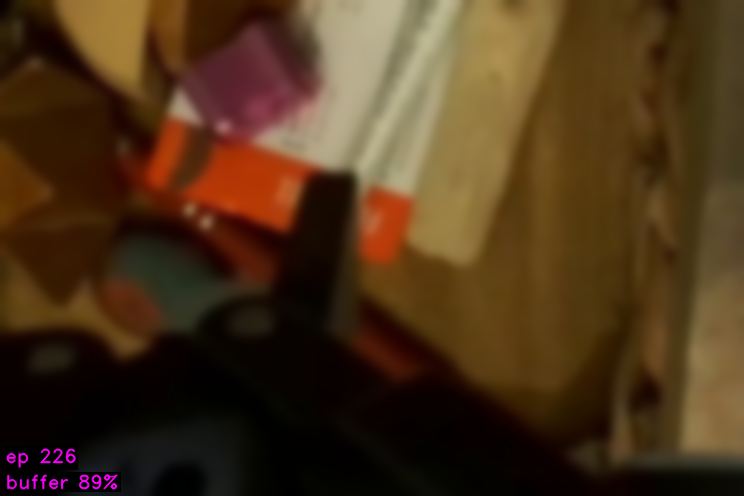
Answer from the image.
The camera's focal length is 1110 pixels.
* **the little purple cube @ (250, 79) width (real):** 3 centimeters.
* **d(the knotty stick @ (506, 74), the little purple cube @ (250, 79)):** 6 centimeters.
